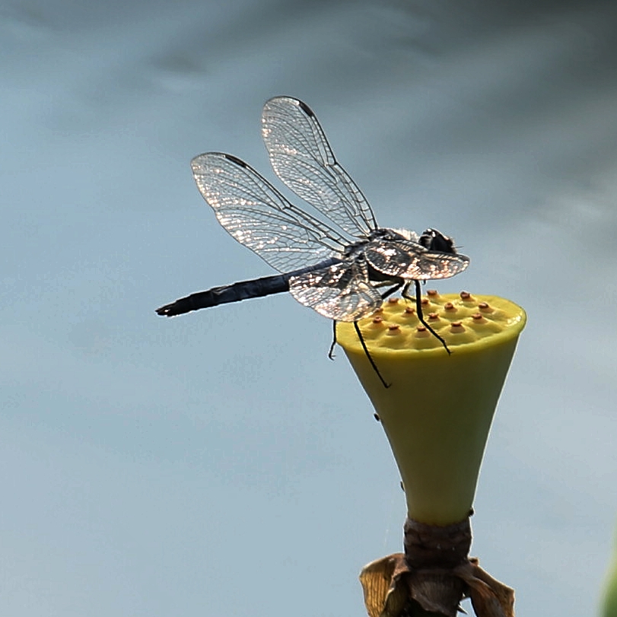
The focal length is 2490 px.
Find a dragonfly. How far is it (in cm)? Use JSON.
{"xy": [310, 240], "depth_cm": 37.9}
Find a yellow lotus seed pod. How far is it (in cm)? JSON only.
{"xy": [436, 389], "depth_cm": 29.3}
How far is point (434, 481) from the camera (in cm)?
30.5
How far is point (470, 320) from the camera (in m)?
0.298
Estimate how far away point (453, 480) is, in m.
0.306
